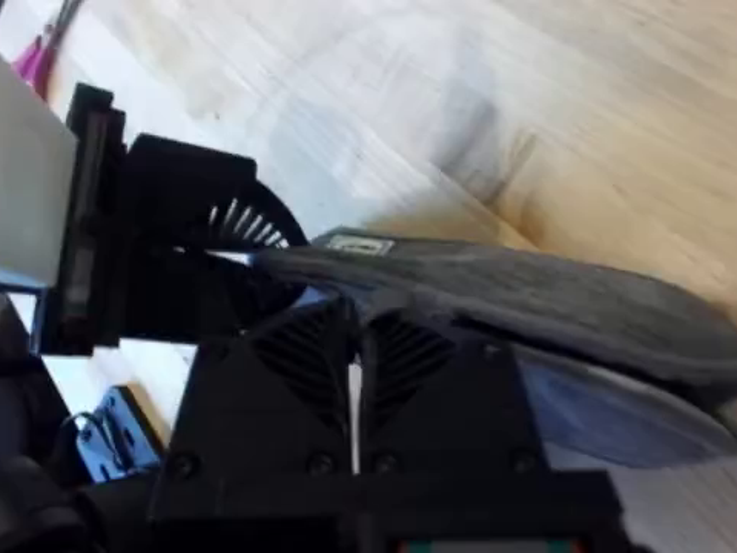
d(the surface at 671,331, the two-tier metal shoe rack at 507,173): two-tier metal shoe rack not found
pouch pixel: 542,314
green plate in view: N
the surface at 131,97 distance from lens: 0.476 meters
